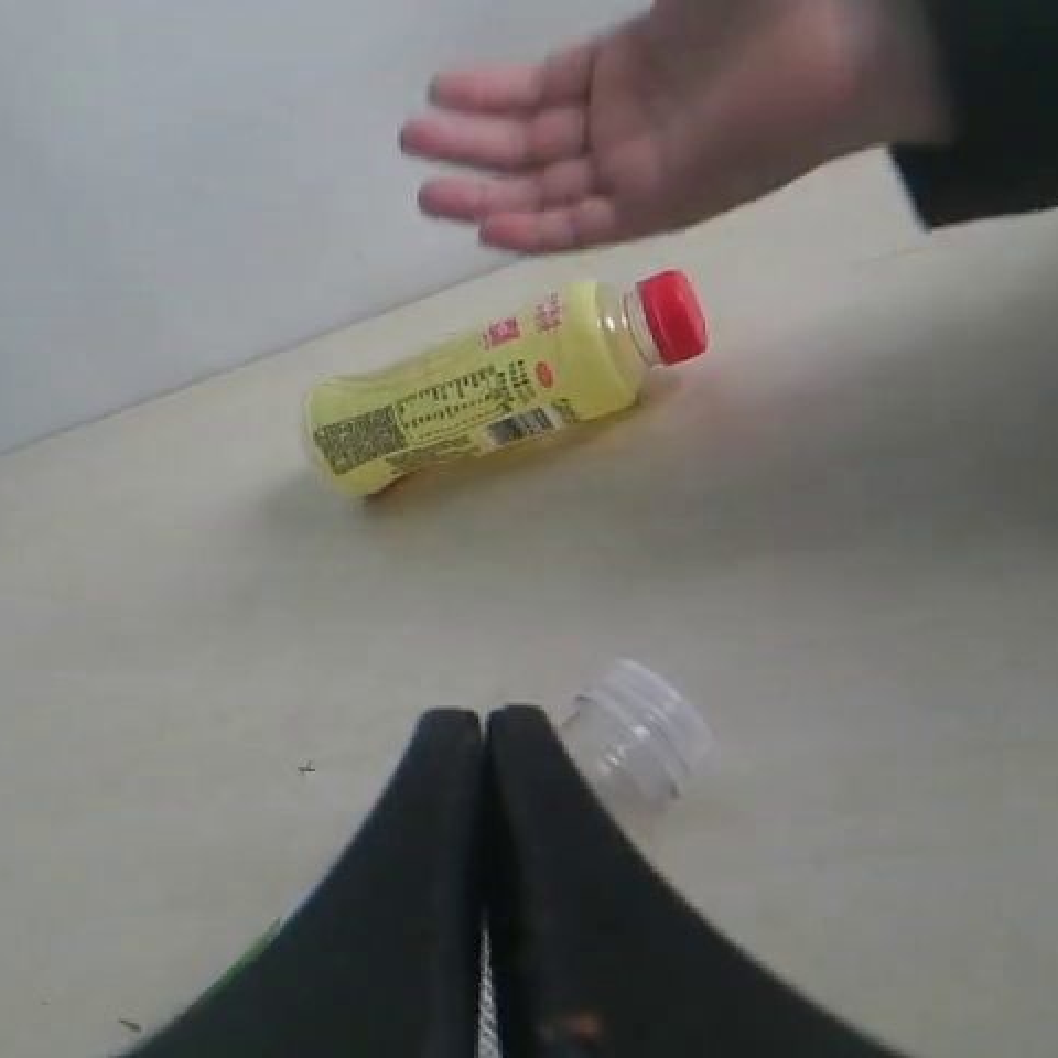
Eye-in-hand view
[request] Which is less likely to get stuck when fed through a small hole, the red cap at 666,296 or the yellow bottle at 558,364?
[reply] the red cap
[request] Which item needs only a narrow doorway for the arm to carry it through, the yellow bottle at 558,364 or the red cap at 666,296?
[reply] the red cap
